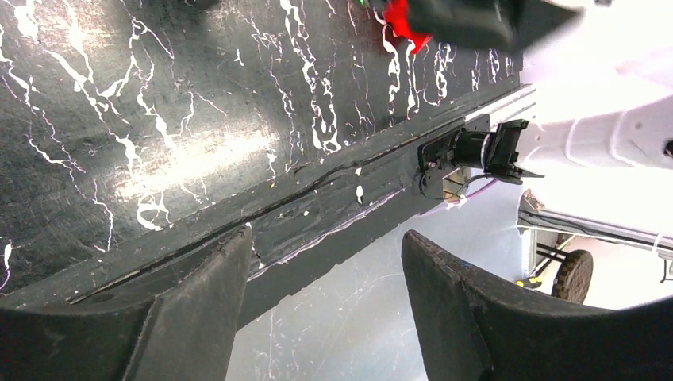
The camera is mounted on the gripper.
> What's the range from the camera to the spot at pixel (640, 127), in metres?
The spot at pixel (640, 127) sits about 0.320 m away.
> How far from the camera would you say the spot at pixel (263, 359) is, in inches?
I'd say 17.1 in.
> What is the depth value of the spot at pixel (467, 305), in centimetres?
8.0 cm.
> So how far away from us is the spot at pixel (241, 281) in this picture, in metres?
I'd say 0.139 m.
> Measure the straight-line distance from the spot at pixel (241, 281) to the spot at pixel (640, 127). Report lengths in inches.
My estimate is 15.3 in.
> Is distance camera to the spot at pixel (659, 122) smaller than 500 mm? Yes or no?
Yes
